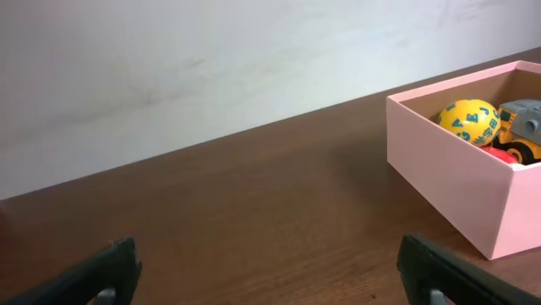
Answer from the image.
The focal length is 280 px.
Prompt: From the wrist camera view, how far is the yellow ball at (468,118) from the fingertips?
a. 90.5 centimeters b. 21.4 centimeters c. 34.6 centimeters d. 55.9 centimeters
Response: c

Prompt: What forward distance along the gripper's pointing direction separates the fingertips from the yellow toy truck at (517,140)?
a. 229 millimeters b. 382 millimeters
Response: a

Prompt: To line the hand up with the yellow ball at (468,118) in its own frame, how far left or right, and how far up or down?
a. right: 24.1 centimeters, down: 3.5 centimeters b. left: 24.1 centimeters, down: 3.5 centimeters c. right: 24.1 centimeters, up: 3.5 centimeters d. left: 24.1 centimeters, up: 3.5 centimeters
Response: a

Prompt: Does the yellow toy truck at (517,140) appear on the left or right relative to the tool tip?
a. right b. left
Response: a

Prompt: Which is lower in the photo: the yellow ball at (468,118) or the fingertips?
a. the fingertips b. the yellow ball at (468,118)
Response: a

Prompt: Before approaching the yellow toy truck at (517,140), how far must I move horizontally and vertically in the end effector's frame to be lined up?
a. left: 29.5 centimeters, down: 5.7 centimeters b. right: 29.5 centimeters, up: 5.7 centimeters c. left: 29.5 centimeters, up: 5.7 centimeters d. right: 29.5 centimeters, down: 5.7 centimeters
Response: d

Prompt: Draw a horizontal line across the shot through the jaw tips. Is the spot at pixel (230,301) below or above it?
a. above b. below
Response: b

